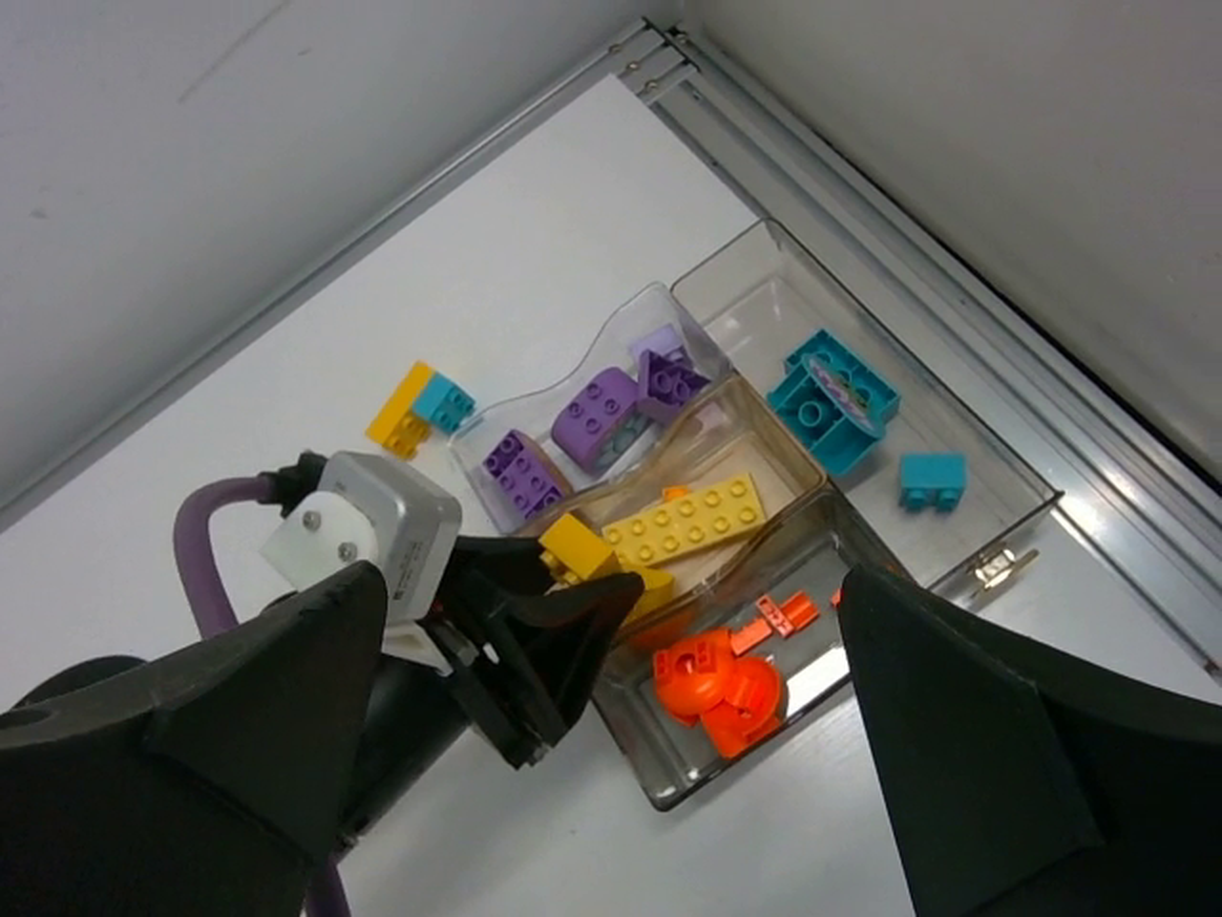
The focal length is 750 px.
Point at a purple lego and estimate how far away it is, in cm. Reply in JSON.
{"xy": [596, 428], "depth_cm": 44.3}
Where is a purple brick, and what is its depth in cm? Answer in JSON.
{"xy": [531, 482], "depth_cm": 45.1}
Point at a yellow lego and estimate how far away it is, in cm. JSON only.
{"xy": [715, 514], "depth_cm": 42.8}
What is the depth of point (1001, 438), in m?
0.419
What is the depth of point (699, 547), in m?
0.430
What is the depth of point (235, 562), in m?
0.543
